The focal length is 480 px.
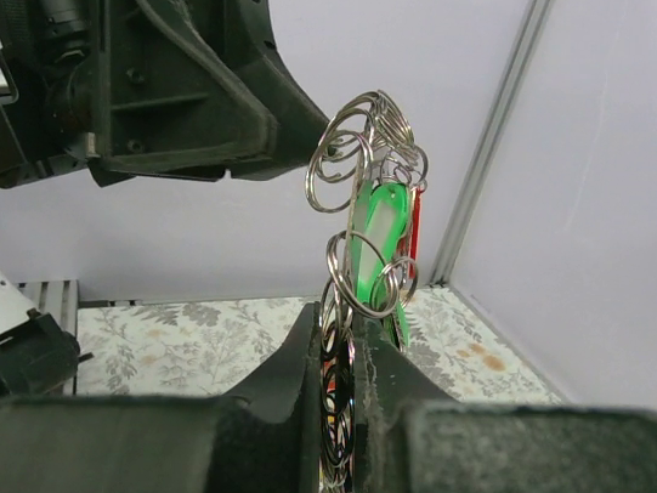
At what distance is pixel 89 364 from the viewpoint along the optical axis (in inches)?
24.56

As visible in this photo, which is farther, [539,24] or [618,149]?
[539,24]

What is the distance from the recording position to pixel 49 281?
0.76 metres

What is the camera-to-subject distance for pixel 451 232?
102.2cm

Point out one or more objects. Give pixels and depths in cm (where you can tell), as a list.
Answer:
- keyring [337, 271]
- green-headed key [380, 243]: 11.9 cm

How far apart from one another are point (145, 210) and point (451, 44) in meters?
0.58

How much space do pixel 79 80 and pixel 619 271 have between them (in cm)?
74.7

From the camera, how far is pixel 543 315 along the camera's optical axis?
0.84 metres

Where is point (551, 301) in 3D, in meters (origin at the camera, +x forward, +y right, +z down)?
(0.821, 0.394, 0.097)

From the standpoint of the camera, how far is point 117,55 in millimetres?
195

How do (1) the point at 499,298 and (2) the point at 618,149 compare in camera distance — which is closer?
(2) the point at 618,149

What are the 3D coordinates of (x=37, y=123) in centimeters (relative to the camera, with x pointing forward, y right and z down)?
(29.1, -17.6, -7.4)

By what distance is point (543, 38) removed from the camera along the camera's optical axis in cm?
82.7

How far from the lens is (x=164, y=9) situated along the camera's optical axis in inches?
7.44

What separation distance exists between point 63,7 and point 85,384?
1.577ft

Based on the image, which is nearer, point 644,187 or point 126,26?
point 126,26

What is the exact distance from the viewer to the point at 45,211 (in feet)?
2.32

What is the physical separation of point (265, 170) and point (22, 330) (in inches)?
14.18
